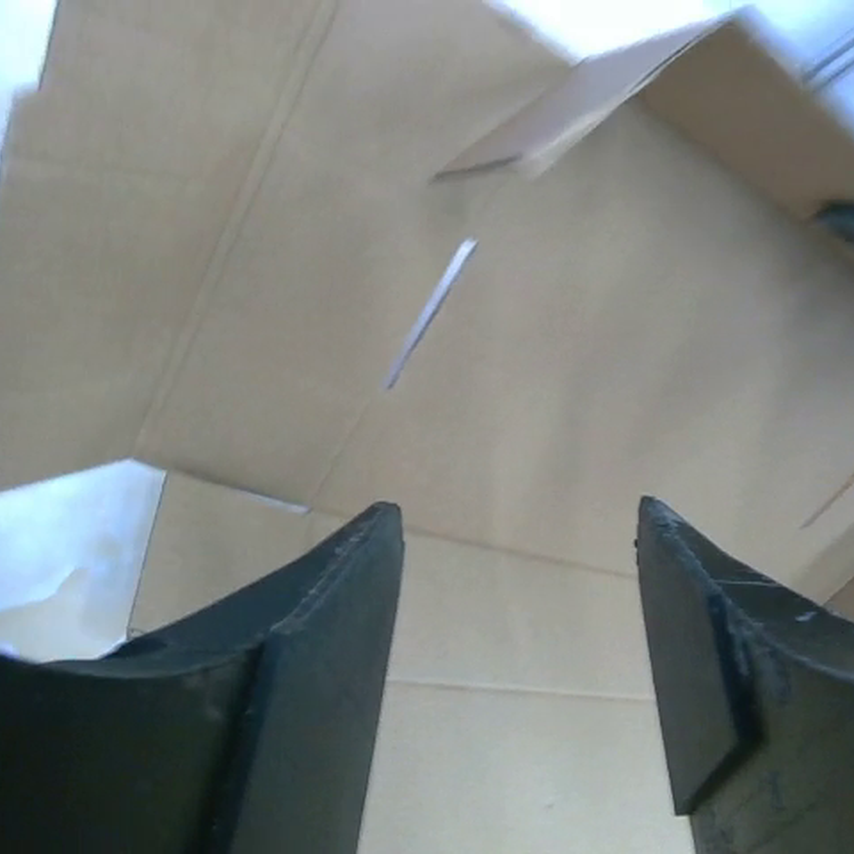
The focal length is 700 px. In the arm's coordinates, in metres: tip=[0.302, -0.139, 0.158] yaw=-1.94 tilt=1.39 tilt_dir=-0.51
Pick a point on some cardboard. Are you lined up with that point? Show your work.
Cardboard: at (225, 239)
Spot straight below the gripper: (288, 623)
Offset right in the image ≈ -0.062 m
Offset up in the image ≈ 0.086 m
Image right, in the arm's axes = (cos(yaw), sin(yaw)) = (cos(-1.94), sin(-1.94)) = (-0.361, -0.933)
Image up, in the arm's axes = (-sin(yaw), cos(yaw)) = (0.933, -0.361)
Move = offset right * image right + offset up * image up = -0.062 * (-0.361, -0.933) + 0.086 * (0.933, -0.361) = (0.103, 0.027) m
Target = tip + move = (0.302, -0.139) + (0.103, 0.027) = (0.405, -0.112) m
Distance to move = sqrt(0.103^2 + 0.027^2) = 0.106 m
Lined up (within 0.02 m)? 0.106 >= 0.02, so no
